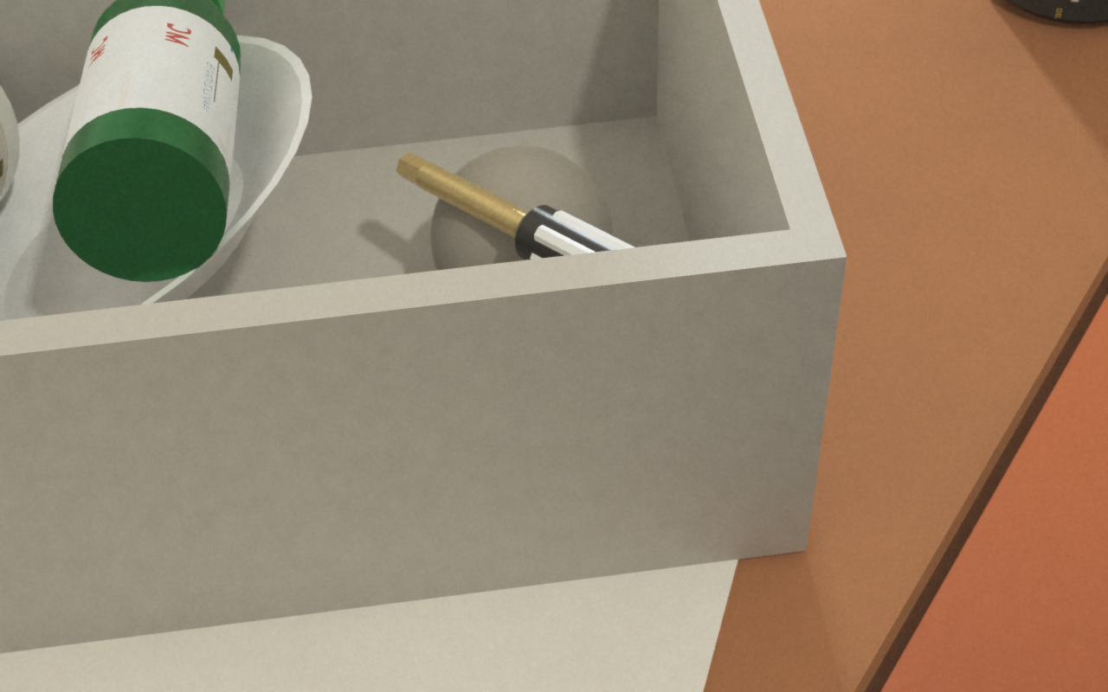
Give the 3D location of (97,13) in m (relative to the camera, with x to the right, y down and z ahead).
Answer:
(-0.146, -0.106, 0.551)

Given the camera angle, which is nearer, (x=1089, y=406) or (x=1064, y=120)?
(x=1064, y=120)

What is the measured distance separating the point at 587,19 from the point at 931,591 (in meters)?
0.220

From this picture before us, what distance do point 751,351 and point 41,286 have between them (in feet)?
0.714

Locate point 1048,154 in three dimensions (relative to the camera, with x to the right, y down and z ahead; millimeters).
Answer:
(173, -67, 601)

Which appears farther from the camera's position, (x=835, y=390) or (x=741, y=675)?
(x=835, y=390)

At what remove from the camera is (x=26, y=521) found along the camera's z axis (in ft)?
1.431

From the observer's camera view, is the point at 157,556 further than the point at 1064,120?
No

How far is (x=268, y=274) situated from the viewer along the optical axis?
56.8 cm

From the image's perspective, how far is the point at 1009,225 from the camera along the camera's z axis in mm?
579

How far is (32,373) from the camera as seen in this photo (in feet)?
1.300

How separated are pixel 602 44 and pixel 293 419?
221mm

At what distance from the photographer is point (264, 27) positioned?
564 mm

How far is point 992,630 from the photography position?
1.324 m

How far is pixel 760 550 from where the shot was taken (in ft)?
1.607

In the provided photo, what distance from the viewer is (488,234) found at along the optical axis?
51.0cm

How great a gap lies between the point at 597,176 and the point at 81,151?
21.8 cm
